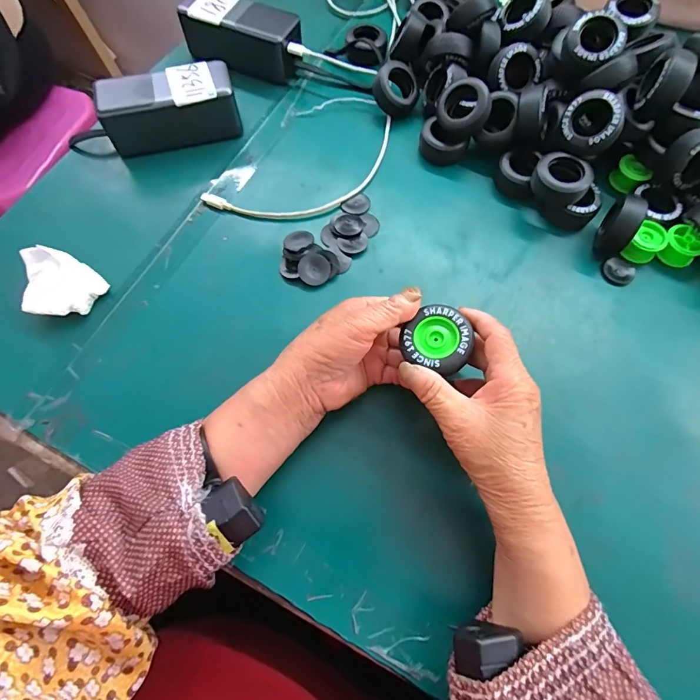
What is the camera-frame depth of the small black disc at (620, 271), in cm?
37.7
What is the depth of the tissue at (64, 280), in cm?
35.0
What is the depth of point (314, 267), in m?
0.367
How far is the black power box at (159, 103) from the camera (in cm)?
41.4
